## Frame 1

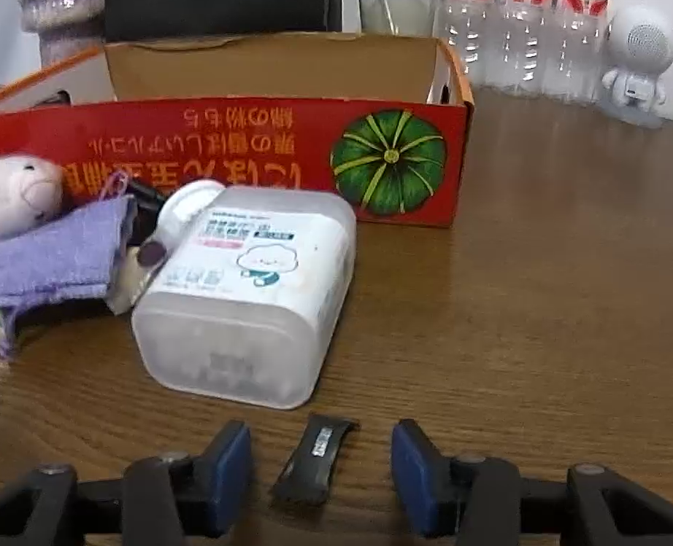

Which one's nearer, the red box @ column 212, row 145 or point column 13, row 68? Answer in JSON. {"result": "red box @ column 212, row 145"}
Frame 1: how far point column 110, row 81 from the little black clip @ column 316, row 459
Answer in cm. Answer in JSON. {"result_cm": 46.5}
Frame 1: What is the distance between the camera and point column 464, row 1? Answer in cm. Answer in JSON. {"result_cm": 51.3}
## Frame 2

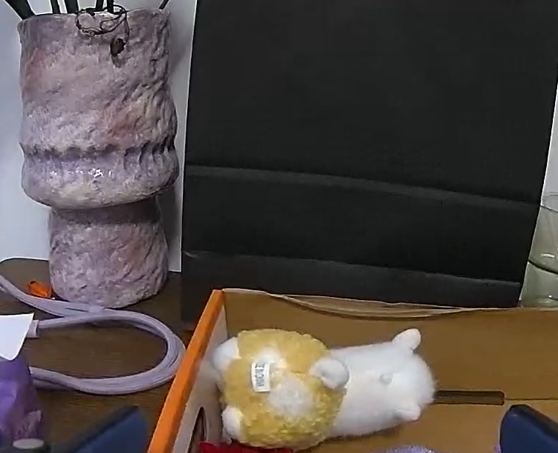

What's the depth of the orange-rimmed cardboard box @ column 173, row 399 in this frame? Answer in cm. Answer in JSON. {"result_cm": 22.6}
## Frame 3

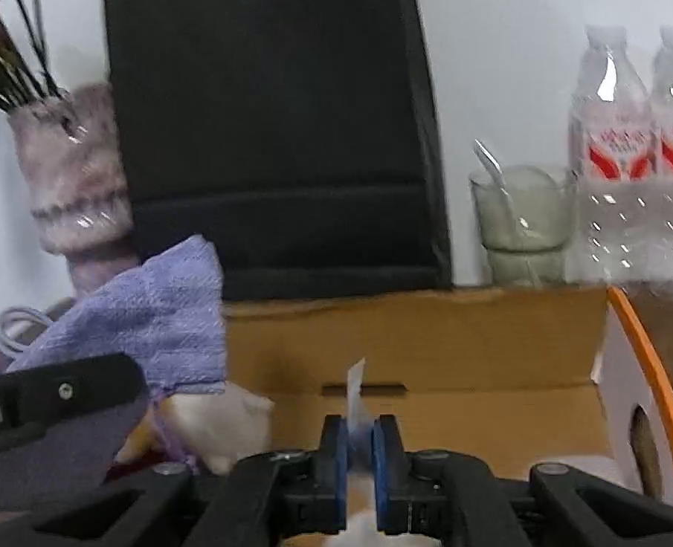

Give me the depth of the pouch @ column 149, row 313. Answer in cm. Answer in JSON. {"result_cm": 19.4}
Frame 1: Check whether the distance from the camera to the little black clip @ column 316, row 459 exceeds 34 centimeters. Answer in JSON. {"result": false}
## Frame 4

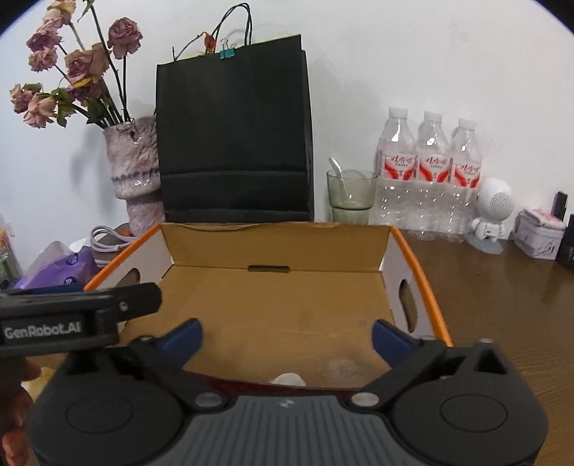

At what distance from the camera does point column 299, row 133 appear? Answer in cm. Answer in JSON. {"result_cm": 32.9}
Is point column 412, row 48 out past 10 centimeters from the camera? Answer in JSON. {"result": true}
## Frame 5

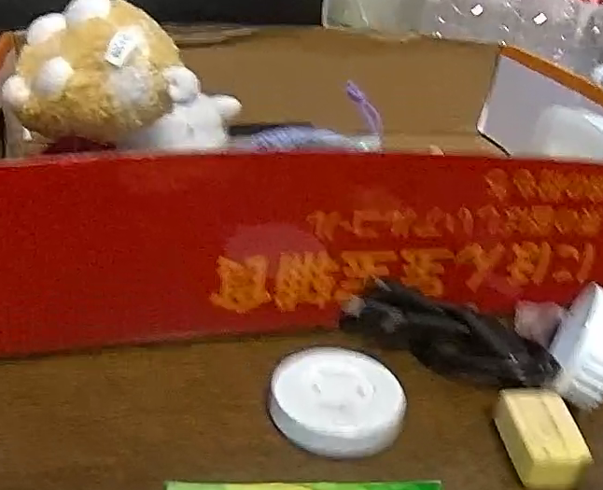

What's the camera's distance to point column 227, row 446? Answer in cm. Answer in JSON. {"result_cm": 19.6}
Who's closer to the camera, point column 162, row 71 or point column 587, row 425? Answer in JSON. {"result": "point column 587, row 425"}
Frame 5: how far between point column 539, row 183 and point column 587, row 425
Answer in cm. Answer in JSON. {"result_cm": 8.7}
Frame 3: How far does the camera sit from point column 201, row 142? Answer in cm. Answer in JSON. {"result_cm": 40.8}
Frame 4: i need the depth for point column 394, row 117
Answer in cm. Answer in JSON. {"result_cm": 35.9}
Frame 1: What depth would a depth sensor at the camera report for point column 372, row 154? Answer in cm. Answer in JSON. {"result_cm": 27.0}
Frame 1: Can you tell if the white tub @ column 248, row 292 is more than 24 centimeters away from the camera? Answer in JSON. {"result": false}
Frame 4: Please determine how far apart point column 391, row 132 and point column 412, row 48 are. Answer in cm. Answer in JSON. {"result_cm": 17.2}
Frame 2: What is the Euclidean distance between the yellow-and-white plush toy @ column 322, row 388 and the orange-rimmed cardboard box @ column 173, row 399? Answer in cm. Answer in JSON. {"result_cm": 6.3}
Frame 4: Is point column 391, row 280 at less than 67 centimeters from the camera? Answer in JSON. {"result": true}
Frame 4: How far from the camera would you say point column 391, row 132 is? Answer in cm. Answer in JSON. {"result_cm": 37.1}
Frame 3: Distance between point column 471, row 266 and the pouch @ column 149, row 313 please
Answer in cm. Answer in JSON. {"result_cm": 33.2}
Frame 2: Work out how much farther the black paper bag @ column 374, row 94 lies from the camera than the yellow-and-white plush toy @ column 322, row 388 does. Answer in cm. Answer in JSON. {"result_cm": 13.7}
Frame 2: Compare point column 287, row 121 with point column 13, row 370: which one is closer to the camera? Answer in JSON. {"result": "point column 13, row 370"}
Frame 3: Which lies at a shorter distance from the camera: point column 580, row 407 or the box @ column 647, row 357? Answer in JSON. {"result": "box @ column 647, row 357"}
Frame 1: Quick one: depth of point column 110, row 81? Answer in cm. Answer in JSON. {"result_cm": 48.4}
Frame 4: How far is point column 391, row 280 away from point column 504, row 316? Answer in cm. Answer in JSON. {"result_cm": 16.6}
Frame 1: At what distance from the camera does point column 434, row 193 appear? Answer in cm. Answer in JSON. {"result_cm": 27.8}
